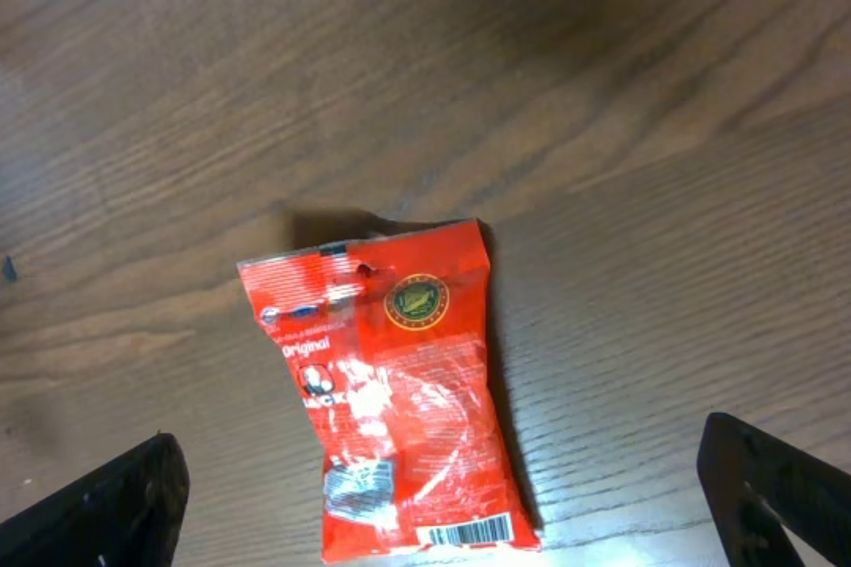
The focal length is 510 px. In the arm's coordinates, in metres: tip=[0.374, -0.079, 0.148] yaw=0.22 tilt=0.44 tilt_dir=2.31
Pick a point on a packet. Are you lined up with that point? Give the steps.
Packet: pixel (367, 306)
Where the gripper would land: (504, 338)
Error right in the picture ≈ -0.059 m
Error up in the picture ≈ 0.016 m
Picture right, in the arm's axes = (cos(yaw), sin(yaw)) = (cos(0.22), sin(0.22)) = (0.976, 0.218)
Picture up, in the arm's axes = (-sin(yaw), cos(yaw)) = (-0.218, 0.976)
Move = error right · picture right + error up · picture up = -0.059 · (0.976, 0.218) + 0.016 · (-0.218, 0.976) = (-0.061, 0.003) m
Goal = tip + move = (0.374, -0.079) + (-0.061, 0.003) = (0.313, -0.076) m
Distance to move = √((-0.061)² + 0.003²) = 0.061 m
Lined up (within 0.02 m)? 0.061 ≥ 0.02, so no
